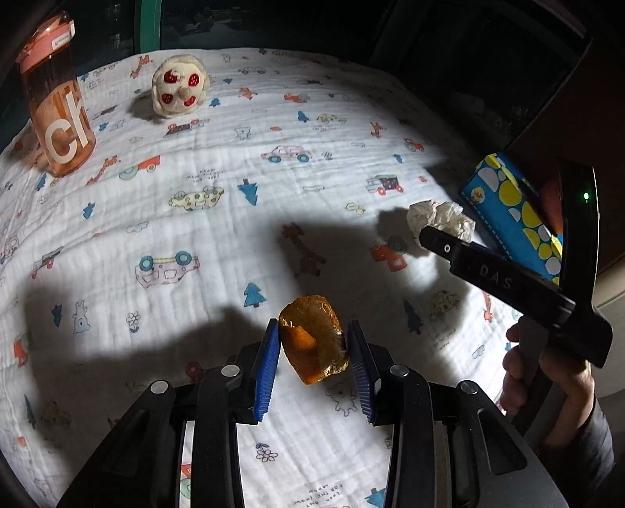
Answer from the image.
Q: How far back from the lens is the spot at pixel (162, 330), in cm? Round it. Tell me briefly.
A: Roughly 14 cm from the viewpoint.
Q: Tell me the distance between the spot at pixel (202, 288) and the spot at pixel (134, 297). (in cm) Round it. Tell me briefly.
A: It's about 6 cm.
Q: How far away from the viewer does the spot at pixel (420, 74) sit, in cm? Round it. Tell me briefly.
A: About 47 cm.
Q: Estimate the distance between the camera and the spot at pixel (498, 224). (in cm) Round it. Tell me briefly.
A: The depth is 27 cm.
Q: I'm trying to figure out if the spot at pixel (264, 342) or the spot at pixel (142, 163) is closer to the camera. Which? Tell me briefly.
A: Should be the spot at pixel (264, 342).
Q: If you measured straight from the spot at pixel (142, 163) to the spot at pixel (420, 74) with a ruler, what would you get, in cm? Round it. Tell me briefly.
A: ~72 cm
Q: So how far away from us is the spot at pixel (202, 288) in this picture, in cm? Round it. Tell me briefly.
A: Estimated at 16 cm.
Q: Quick check: how far is the spot at pixel (498, 224) from the spot at pixel (162, 330), in cm? Round it. Tell me briefly.
A: ~40 cm
